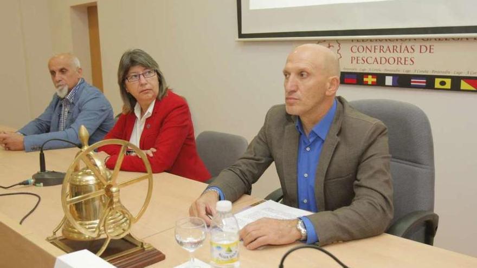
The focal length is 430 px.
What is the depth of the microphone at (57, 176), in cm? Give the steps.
Opposite edges: (62, 139), (49, 186)
Physical span parallel to the image plane ≈ 23.1 cm
Span in the image = √((62 - 49)² + (186 - 139)²) = 49 px
Distance from the camera = focal length × physical span / span in the image = 430 × 23.1 / 49 = 202.7 cm
